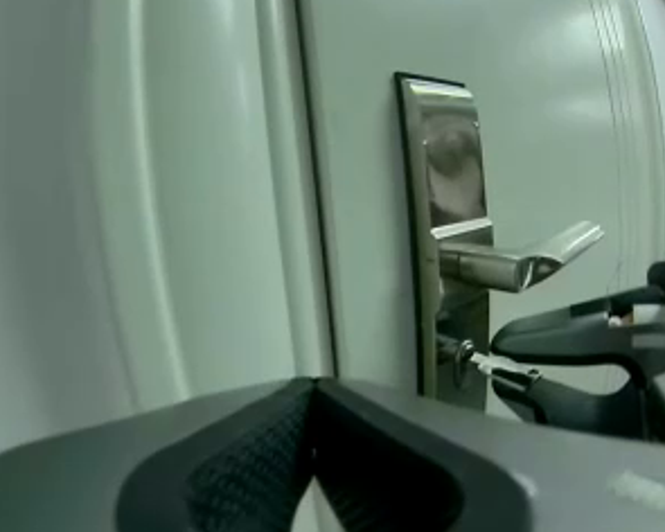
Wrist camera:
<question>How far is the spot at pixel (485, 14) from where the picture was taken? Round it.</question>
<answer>23 cm</answer>
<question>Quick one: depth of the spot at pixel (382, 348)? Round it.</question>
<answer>20 cm</answer>
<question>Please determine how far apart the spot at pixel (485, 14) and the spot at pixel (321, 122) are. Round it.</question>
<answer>20 cm</answer>
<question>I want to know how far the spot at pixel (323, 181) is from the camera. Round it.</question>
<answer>17 cm</answer>
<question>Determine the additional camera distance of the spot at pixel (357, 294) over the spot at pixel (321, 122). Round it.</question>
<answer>3 cm</answer>
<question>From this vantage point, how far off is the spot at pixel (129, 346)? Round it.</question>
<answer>11 cm</answer>
